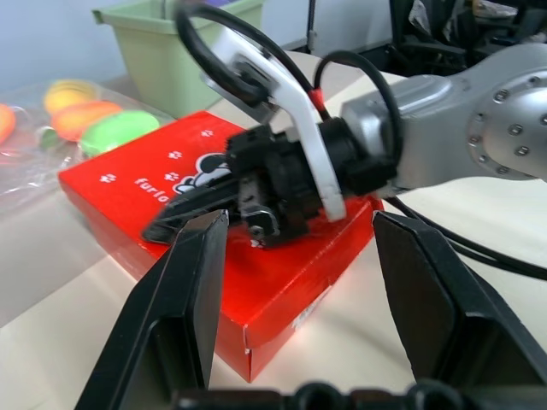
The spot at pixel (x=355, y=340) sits 0.241 meters from the camera.
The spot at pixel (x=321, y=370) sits 0.225 meters from the camera.
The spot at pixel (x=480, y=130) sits 0.169 meters from the camera.
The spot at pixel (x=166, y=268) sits 0.068 meters from the camera.
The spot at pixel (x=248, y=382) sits 0.218 meters from the camera.
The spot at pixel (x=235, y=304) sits 0.187 meters from the camera.
